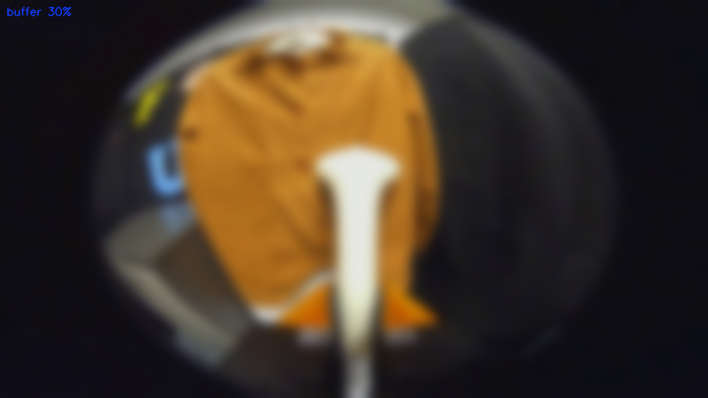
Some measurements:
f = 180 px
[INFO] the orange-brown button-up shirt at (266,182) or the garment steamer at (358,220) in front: the garment steamer
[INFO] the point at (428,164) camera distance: 30.4 cm
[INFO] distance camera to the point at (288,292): 28.0 cm
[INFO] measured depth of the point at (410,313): 8.0 cm
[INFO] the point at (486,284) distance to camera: 47.6 cm
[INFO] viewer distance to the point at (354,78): 22.7 cm
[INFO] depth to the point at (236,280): 25.0 cm
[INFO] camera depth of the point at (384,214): 28.8 cm
